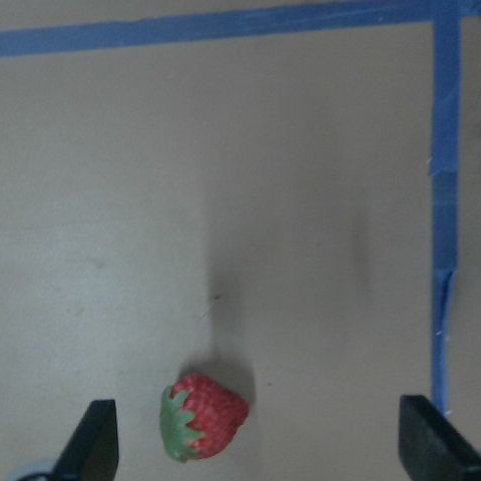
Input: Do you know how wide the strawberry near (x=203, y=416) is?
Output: Roughly 0.032 meters.
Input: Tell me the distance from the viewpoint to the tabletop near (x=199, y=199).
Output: 0.190 meters.
